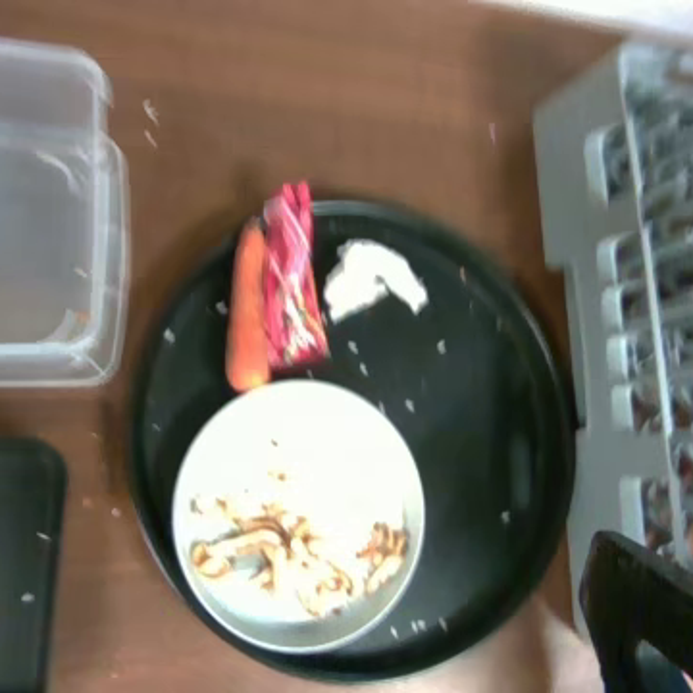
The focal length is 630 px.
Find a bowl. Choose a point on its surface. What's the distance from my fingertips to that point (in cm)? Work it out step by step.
Where the fingertips would meet: pixel (279, 569), depth ≈ 9.5 cm
Bowl: pixel (303, 430), depth ≈ 46.5 cm
Ahead = object depth − fingertip depth = 46.5 − 9.5 = 37.0 cm
Right of the fingertips ≈ 1.4 cm
Down from the fingertips ≈ 2.7 cm
Total distance = √(ahead² + right² + down²) = √(37.0² + 1.4² + 2.7²) = 37.1 cm
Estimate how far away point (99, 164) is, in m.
0.382
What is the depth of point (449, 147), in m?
0.574
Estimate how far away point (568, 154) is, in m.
0.561
